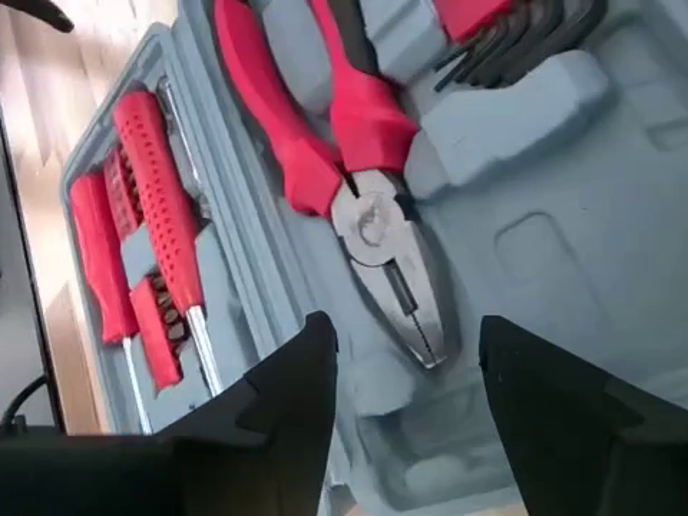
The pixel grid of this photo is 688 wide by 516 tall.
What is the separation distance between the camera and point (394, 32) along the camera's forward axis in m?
0.126

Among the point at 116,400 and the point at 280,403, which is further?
the point at 116,400

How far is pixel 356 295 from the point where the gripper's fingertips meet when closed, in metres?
0.030

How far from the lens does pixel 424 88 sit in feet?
0.416

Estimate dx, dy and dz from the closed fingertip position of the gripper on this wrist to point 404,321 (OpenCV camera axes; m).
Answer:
(-0.001, -0.002, 0.012)

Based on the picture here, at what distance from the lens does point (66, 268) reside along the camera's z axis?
0.315 metres

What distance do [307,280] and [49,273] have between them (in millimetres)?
272

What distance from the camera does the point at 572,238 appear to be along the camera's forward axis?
105 mm

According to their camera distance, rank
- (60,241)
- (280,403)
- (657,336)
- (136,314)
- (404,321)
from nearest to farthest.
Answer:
(280,403)
(657,336)
(404,321)
(136,314)
(60,241)

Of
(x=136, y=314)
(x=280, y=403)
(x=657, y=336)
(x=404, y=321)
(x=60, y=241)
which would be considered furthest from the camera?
(x=60, y=241)

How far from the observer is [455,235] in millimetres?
122

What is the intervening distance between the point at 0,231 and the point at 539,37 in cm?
325.6

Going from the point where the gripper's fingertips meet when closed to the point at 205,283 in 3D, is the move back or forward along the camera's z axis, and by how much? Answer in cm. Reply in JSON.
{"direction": "forward", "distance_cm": 6.6}

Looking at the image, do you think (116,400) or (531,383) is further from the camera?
(116,400)

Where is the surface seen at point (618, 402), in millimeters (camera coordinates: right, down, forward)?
(40, 21, 65)

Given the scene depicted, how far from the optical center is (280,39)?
0.517 ft

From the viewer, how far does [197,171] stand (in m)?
0.172

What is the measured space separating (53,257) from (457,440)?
31.4cm

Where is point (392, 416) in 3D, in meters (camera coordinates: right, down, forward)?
(0.013, 0.043, 0.125)

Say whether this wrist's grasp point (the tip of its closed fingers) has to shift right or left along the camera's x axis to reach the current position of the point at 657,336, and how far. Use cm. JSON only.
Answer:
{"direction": "right", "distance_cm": 4.8}

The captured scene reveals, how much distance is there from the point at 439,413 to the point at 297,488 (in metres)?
0.059

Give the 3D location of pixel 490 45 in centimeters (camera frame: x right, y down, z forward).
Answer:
(3.6, -5.2, 11.2)

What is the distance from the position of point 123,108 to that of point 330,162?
12.4 centimetres

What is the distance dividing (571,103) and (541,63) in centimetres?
1.3

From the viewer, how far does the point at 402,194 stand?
0.411 ft

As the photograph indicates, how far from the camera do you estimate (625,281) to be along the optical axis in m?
0.098
